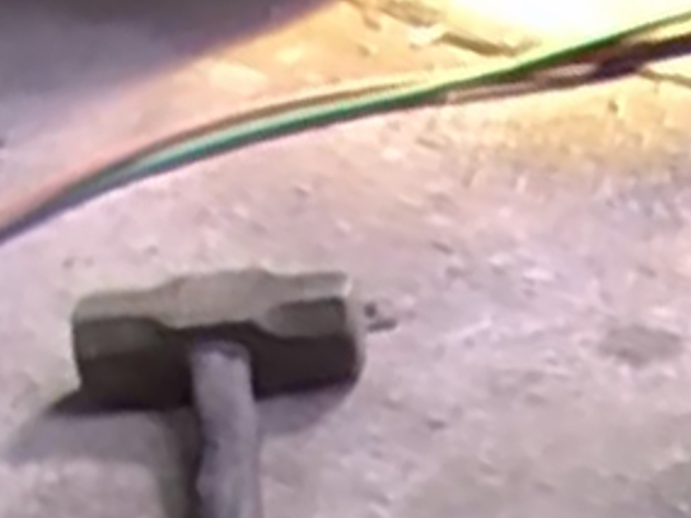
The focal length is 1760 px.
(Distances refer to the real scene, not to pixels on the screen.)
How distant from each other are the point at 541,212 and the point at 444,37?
0.994 ft

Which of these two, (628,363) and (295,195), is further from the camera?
(295,195)

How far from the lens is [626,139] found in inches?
48.14

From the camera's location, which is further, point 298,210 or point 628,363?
point 298,210

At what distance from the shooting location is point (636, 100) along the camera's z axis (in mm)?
1266

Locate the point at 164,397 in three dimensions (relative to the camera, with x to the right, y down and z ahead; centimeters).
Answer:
(-10.0, 7.7, 98.9)

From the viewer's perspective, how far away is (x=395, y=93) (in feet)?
4.504

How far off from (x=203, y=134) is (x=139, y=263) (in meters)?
0.213

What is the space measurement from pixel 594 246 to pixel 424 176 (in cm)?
15.6

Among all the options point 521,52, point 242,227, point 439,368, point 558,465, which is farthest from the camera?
point 521,52

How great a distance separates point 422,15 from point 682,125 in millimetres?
299

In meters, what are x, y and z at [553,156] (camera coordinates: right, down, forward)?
(0.143, -0.071, 1.213)

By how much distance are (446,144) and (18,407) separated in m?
0.381

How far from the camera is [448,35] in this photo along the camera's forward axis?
1.404m

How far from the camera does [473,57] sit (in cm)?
136.9

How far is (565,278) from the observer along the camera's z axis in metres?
1.065

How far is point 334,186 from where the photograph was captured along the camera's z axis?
1213 millimetres

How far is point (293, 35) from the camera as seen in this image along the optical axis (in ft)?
4.928

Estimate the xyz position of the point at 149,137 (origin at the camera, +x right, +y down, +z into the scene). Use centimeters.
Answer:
(-14.8, -9.2, 136.0)

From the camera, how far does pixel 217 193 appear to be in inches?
48.65

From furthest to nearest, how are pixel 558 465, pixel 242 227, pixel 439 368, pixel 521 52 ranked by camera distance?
pixel 521 52, pixel 242 227, pixel 439 368, pixel 558 465

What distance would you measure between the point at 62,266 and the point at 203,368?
0.244m
